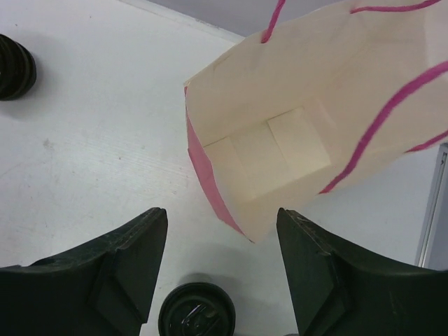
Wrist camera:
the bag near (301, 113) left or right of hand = right
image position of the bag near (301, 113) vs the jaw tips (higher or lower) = higher
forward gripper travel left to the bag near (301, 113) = 28.0 cm
